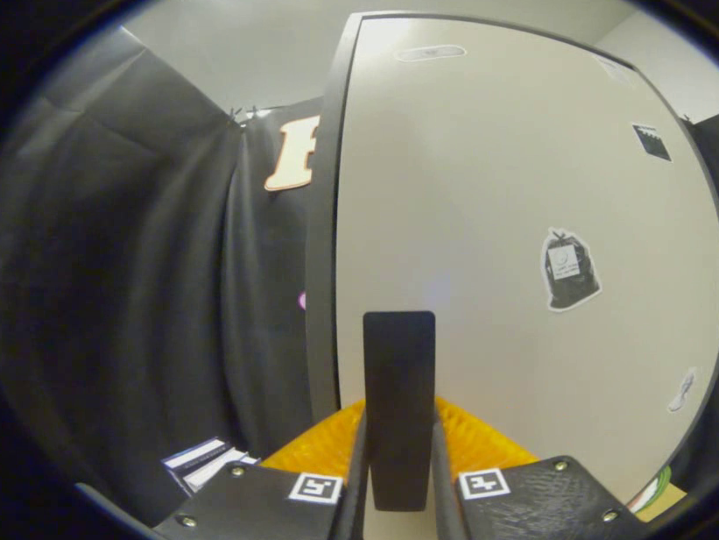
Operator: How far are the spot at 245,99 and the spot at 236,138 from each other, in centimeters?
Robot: That's roughly 23.0 cm.
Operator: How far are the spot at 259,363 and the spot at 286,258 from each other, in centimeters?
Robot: That's roughly 34.7 cm.
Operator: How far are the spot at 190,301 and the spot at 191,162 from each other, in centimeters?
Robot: That's roughly 42.1 cm.
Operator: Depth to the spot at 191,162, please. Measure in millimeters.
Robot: I'd say 633 mm.
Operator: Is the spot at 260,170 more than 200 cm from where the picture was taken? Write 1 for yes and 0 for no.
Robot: 0
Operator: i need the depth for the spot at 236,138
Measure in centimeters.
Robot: 79.9 cm or so.
